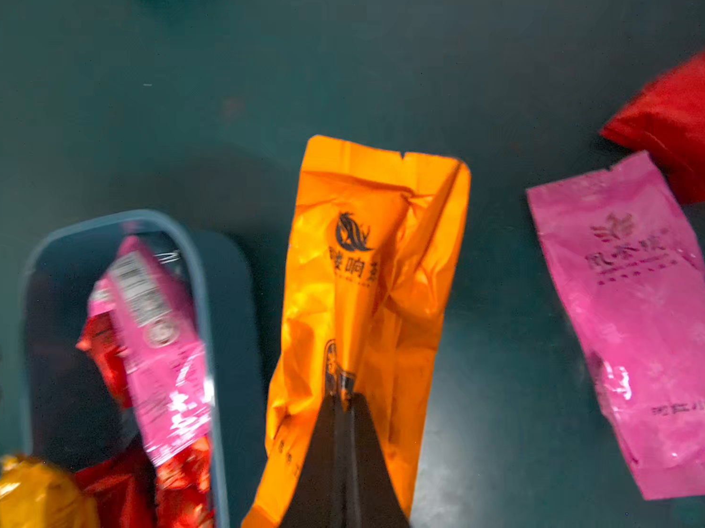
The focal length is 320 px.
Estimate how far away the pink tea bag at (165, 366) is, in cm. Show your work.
Actual size ~ 12.1 cm
Endpoints: (118, 251), (195, 440)
Size in pixels = sqrt((195 - 118)**2 + (440 - 251)**2) = 204 px
Distance = focal length * actual size / size in pixels = 320 * 12.1 / 204 = 19.0 cm
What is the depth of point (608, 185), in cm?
15.5
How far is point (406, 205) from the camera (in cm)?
9.1
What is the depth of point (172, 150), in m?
0.277
